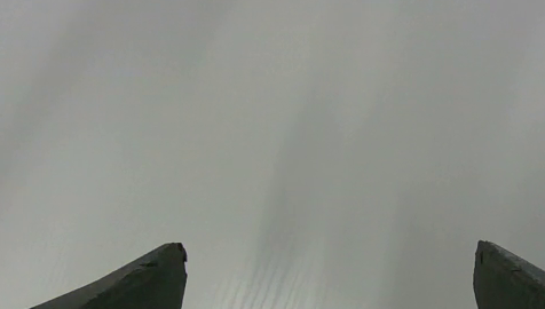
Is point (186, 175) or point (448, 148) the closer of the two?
point (448, 148)

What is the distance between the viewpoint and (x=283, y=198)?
276 mm

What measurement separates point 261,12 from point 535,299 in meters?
0.27

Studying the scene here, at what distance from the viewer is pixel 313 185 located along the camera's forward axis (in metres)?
0.27

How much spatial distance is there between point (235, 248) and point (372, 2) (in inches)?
6.58

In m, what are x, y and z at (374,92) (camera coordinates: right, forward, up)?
(0.059, 0.280, 0.035)

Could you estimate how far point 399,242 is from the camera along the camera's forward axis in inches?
9.70

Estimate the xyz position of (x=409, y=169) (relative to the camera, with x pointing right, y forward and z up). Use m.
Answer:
(0.073, 0.258, -0.008)

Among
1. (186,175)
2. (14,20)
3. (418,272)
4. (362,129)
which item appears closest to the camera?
(418,272)

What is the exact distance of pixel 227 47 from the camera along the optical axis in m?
0.33

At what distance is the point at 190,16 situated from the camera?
1.127ft

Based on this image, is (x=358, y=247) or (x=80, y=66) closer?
(x=358, y=247)

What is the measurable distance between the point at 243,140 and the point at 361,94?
0.07 metres

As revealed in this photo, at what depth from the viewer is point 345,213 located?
26.2cm

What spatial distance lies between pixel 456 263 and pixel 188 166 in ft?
0.54

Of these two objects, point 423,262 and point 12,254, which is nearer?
point 423,262

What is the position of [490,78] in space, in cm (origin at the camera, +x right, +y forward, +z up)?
(11.9, 26.1, 4.2)

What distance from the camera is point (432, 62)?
27.5cm

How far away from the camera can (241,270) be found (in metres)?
0.27

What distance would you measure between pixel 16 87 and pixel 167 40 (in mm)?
117

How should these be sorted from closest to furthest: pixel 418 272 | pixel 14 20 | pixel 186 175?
pixel 418 272, pixel 186 175, pixel 14 20

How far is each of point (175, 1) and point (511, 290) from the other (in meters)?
0.30

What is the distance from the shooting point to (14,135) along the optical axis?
1.173 ft
